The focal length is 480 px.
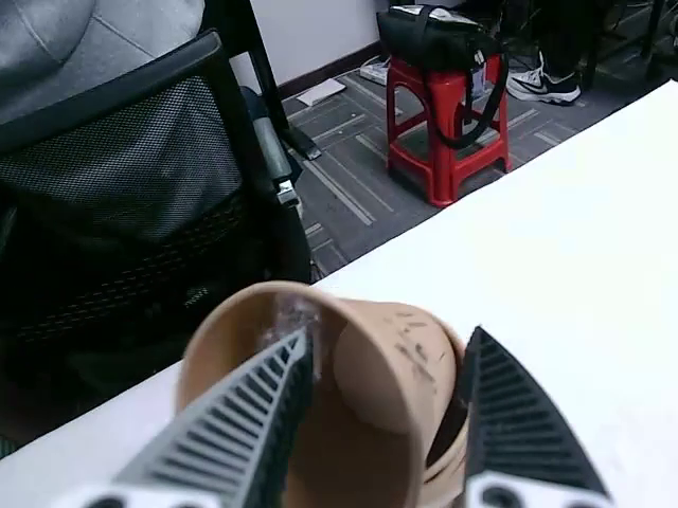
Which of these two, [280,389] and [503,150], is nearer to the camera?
[280,389]

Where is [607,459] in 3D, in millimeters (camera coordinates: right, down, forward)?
(173, 131, 298)

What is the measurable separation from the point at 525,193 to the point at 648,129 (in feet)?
0.475

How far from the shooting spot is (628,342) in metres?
0.340

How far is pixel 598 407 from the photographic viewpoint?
317 mm

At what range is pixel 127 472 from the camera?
0.262 ft

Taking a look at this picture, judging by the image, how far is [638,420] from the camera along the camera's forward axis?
309 millimetres

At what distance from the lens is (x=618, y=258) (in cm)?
38.0

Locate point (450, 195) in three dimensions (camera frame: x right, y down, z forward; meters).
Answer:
(0.372, -0.162, 1.460)

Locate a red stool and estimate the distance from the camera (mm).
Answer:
(445,106), 1287 mm

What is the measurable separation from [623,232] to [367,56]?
6.625ft

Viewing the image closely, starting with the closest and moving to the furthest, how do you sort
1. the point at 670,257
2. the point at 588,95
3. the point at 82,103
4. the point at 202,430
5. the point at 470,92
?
the point at 202,430 → the point at 670,257 → the point at 82,103 → the point at 470,92 → the point at 588,95

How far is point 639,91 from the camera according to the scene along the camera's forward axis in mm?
1710

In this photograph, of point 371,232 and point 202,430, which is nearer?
point 202,430

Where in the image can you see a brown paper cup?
[381,370]

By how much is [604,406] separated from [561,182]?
7.95 inches

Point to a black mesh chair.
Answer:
(128, 191)

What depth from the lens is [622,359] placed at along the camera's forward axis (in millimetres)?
333

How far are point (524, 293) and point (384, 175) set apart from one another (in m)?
1.277

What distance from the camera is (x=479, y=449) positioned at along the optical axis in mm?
82
